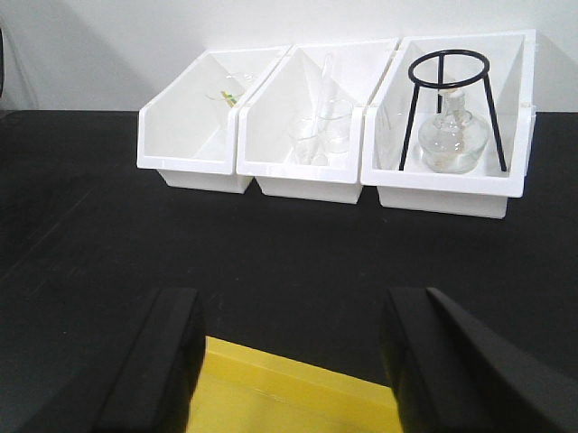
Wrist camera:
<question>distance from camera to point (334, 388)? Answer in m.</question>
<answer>0.340 m</answer>
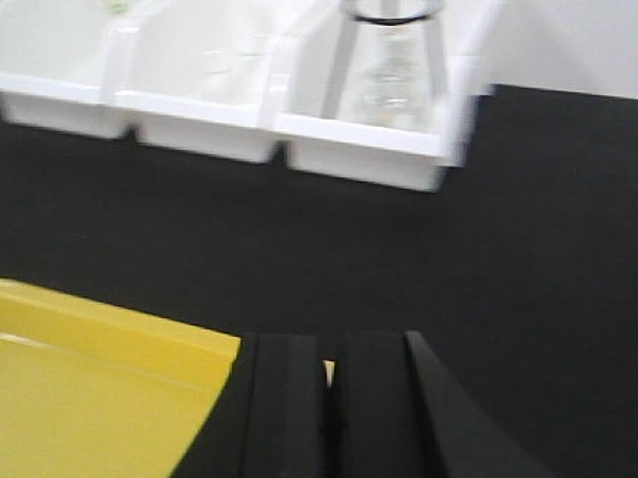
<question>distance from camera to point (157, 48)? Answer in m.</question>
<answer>0.669 m</answer>
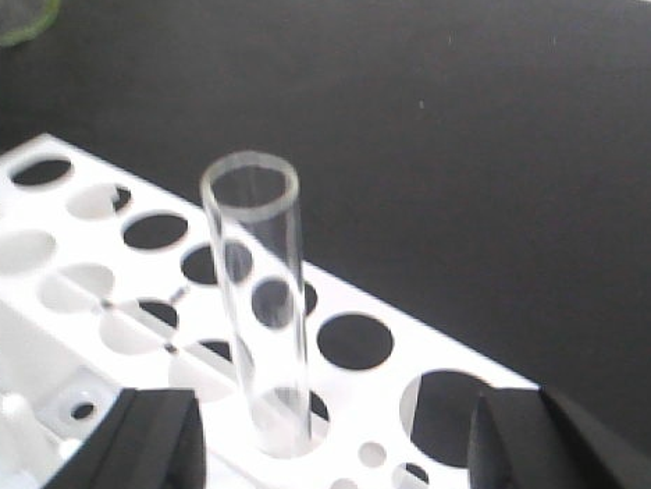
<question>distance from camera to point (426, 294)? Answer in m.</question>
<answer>0.358 m</answer>
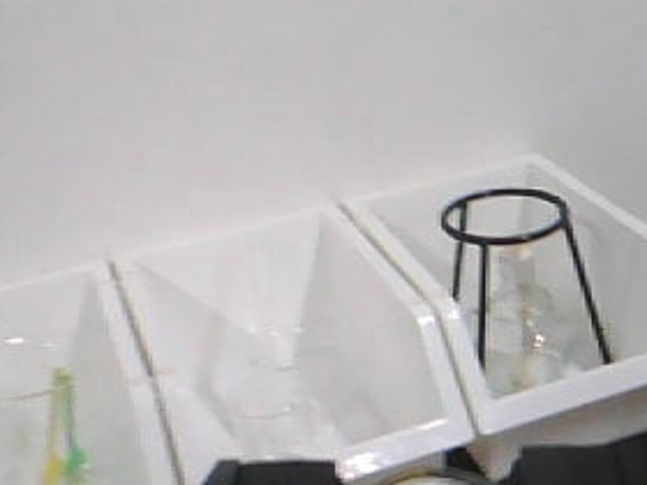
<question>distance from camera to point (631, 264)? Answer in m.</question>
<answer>0.696 m</answer>
